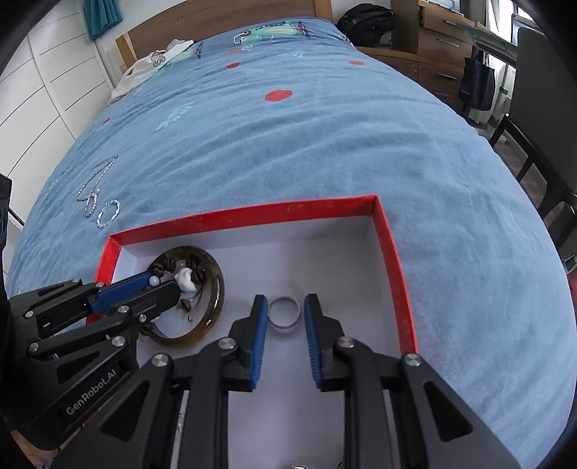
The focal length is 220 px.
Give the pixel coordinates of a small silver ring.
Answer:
[285, 310]

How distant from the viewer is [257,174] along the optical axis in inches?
7.46

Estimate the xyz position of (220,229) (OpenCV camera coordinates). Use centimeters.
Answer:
(-4.1, -0.9, 13.7)

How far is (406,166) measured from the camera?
6.43 inches

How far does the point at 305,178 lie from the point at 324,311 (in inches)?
4.21

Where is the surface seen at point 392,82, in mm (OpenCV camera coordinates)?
(206, -307, 305)

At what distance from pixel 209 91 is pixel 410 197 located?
17.60 inches

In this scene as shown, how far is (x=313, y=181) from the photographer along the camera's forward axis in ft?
0.567

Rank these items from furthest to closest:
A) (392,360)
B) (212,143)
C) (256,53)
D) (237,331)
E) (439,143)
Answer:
(256,53) > (212,143) > (439,143) > (237,331) > (392,360)

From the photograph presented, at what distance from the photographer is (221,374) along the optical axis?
0.205ft

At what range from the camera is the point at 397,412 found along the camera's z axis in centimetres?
5.0

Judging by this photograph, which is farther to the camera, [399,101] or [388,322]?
[399,101]

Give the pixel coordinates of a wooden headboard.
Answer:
(223, 25)

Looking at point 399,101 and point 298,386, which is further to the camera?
point 399,101

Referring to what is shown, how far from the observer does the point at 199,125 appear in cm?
27.6

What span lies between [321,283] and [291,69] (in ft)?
1.574

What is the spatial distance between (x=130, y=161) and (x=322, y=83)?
33.8cm

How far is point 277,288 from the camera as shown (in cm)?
13.4

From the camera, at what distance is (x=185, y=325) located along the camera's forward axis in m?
0.129
